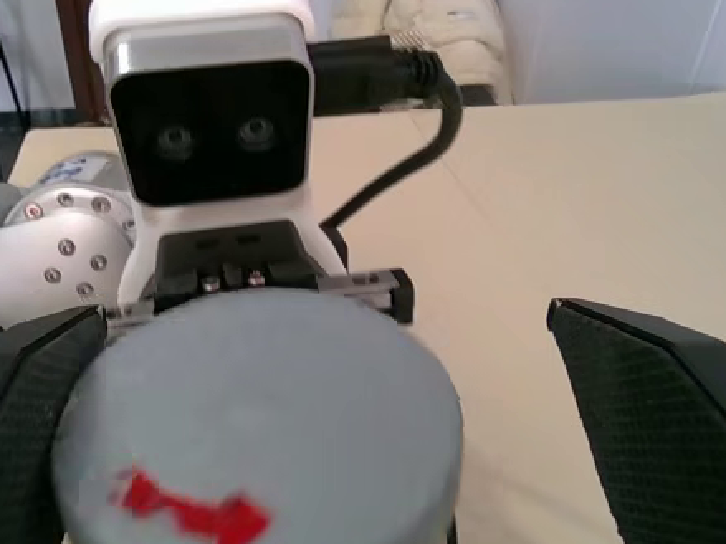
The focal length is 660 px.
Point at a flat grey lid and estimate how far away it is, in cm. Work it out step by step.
Position in the image: (260, 450)
Endpoints: (57, 497), (460, 410)
Apparent span = √((460 − 57)² + (497 − 410)²) = 412 px
True span ≈ 4.6 cm
Distance from the camera = focal length × true span / apparent span = 660 × 4.6 / 412 = 7.4 cm
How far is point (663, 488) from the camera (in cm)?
7.4
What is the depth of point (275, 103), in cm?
13.1
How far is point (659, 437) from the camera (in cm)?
7.5
